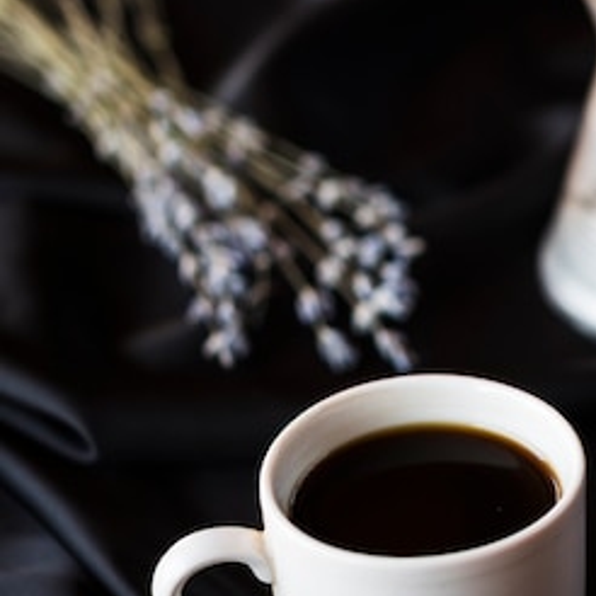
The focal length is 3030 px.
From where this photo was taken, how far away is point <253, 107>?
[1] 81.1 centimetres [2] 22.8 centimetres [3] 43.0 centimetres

1

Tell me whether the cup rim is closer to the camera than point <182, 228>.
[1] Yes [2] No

1

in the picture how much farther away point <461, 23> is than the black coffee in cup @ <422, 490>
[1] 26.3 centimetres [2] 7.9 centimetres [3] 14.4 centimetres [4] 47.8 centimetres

1

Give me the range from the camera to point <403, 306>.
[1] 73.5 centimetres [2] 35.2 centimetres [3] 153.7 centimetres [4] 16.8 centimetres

1

